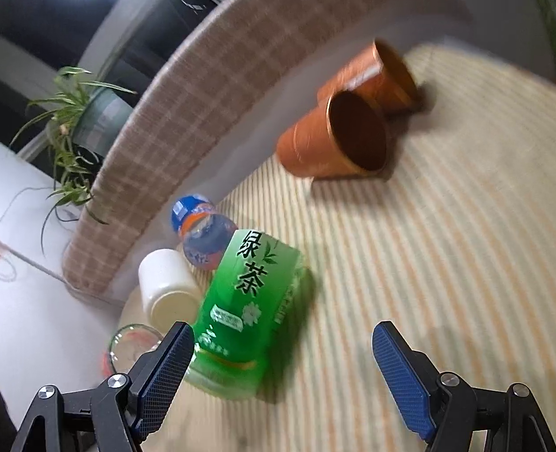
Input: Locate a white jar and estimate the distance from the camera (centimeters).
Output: column 167, row 287, 25.4 cm
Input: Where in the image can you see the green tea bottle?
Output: column 247, row 312
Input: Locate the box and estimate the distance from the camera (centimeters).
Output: This photo doesn't show any box.
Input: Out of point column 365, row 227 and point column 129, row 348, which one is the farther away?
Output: point column 129, row 348
